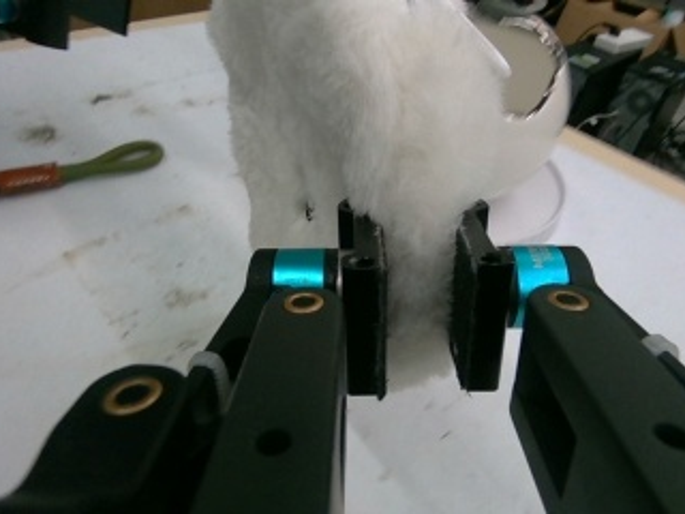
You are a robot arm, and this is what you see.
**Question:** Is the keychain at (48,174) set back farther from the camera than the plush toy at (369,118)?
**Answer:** Yes.

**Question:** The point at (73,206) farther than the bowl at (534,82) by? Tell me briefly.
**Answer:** The gap is 0.052m.

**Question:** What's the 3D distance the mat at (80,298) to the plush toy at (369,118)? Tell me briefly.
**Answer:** approx 0.208m

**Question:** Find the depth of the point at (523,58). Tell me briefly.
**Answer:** Close to 0.262m.

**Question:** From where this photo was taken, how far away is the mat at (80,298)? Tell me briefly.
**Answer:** Roughly 0.246m from the viewpoint.

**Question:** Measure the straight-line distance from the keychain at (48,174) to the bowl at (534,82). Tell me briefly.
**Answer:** The distance is about 0.299m.

